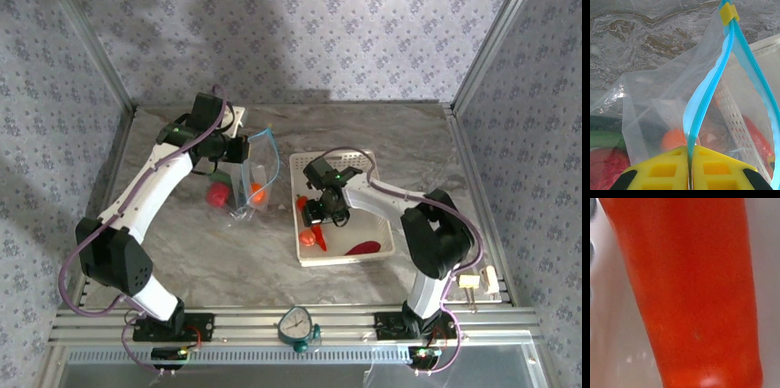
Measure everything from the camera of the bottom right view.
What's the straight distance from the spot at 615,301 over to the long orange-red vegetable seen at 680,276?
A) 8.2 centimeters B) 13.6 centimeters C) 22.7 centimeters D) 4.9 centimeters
D) 4.9 centimeters
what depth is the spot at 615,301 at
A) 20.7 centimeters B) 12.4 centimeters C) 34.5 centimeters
B) 12.4 centimeters
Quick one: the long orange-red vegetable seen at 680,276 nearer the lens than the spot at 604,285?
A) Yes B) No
A) Yes
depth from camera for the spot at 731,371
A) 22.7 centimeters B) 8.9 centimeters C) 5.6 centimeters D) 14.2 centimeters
B) 8.9 centimeters
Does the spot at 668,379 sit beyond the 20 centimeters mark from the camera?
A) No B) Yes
A) No
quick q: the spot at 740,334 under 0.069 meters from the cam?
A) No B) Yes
A) No
